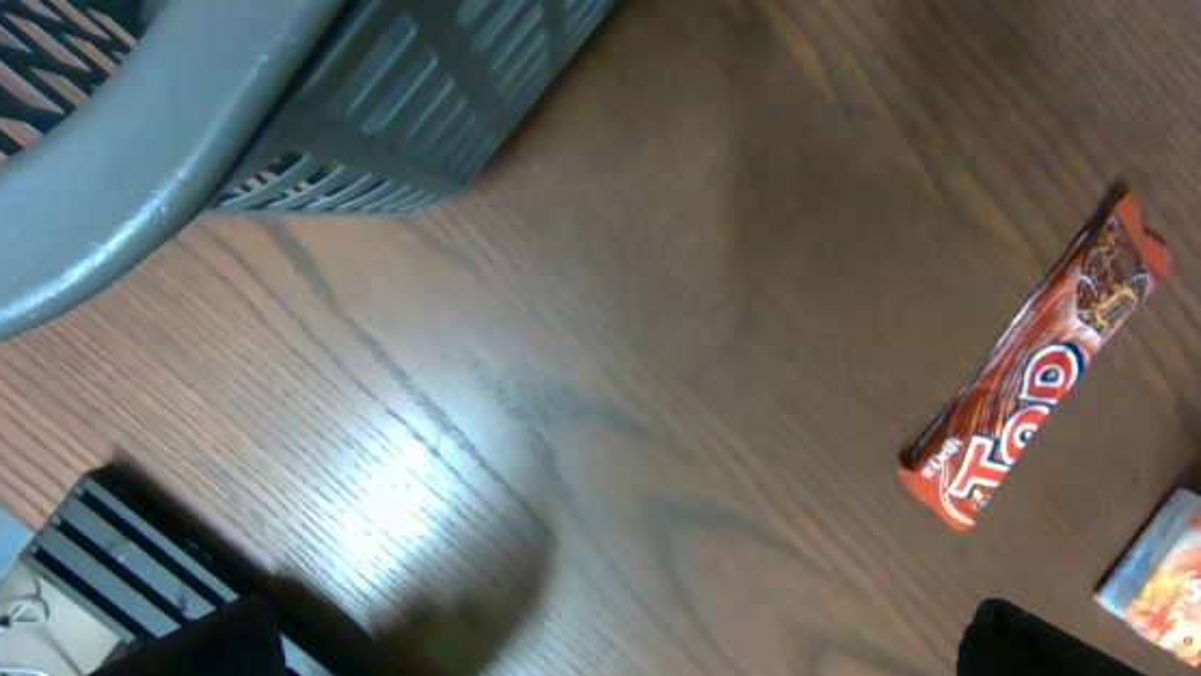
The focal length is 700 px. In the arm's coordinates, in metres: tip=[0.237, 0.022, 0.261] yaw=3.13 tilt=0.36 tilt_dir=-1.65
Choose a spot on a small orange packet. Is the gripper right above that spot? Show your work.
Small orange packet: pixel (1163, 592)
Going straight down, the gripper lands at: (603, 401)
Offset right in the image ≈ 0.292 m
Offset up in the image ≈ -0.094 m
Image right, in the arm's axes = (cos(yaw), sin(yaw)) = (cos(3.13), sin(3.13)) = (-1.000, 0.012)
Image up, in the arm's axes = (-sin(yaw), cos(yaw)) = (-0.012, -1.000)
Move = offset right × image right + offset up × image up = 0.292 × (-1.000, 0.012) + (-0.094) × (-0.012, -1.000) = (-0.291, 0.098) m
Goal = tip + move = (0.237, 0.022) + (-0.291, 0.098) = (-0.054, 0.120) m
Length of the move = √((-0.291)² + 0.098²) = 0.307 m
Lined up (within 0.02 m)? 0.307 ≥ 0.02, so no
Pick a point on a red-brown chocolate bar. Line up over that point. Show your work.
Red-brown chocolate bar: pixel (1111, 268)
Going straight down, the gripper lands at: (603, 401)
Offset right in the image ≈ 0.254 m
Offset up in the image ≈ 0.073 m
Image right, in the arm's axes = (cos(yaw), sin(yaw)) = (cos(3.13), sin(3.13)) = (-1.000, 0.012)
Image up, in the arm's axes = (-sin(yaw), cos(yaw)) = (-0.012, -1.000)
Move = offset right × image right + offset up × image up = 0.254 × (-1.000, 0.012) + 0.073 × (-0.012, -1.000) = (-0.255, -0.070) m
Goal = tip + move = (0.237, 0.022) + (-0.255, -0.070) = (-0.018, -0.048) m
Length of the move = √((-0.255)² + (-0.070)²) = 0.264 m
Lined up already (within 0.02 m)? 0.264 ≥ 0.02, so no
